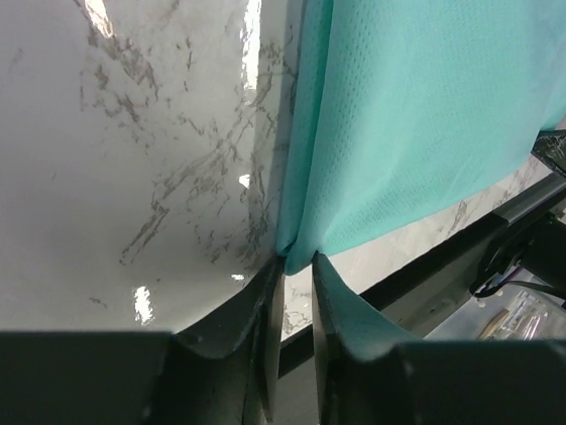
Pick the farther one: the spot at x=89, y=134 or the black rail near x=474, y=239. The black rail near x=474, y=239.
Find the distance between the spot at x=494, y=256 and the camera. 360mm.
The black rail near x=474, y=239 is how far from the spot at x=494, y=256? 57mm.
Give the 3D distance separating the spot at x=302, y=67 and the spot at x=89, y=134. 55mm.
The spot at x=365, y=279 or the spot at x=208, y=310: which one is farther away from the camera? The spot at x=365, y=279.
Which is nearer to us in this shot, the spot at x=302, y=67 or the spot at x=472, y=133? The spot at x=302, y=67.
